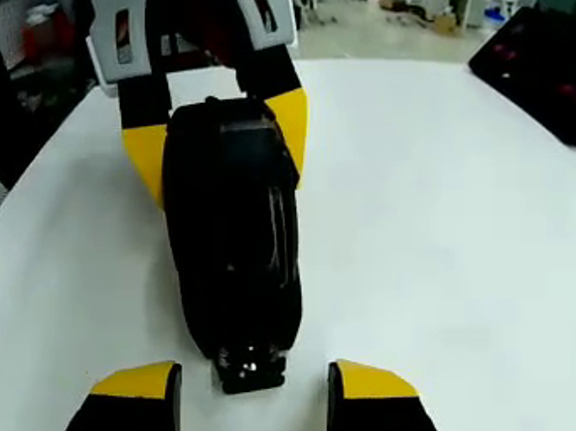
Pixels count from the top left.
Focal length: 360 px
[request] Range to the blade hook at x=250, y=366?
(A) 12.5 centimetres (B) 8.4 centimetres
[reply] (A)
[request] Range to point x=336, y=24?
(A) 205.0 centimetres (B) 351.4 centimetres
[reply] (B)
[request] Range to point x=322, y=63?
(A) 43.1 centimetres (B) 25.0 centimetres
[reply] (A)
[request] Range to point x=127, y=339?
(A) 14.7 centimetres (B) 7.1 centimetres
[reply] (A)
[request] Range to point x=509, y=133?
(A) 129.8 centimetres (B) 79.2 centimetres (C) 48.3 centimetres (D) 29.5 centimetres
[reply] (D)
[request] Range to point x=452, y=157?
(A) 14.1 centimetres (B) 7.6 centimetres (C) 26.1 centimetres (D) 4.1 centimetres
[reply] (C)
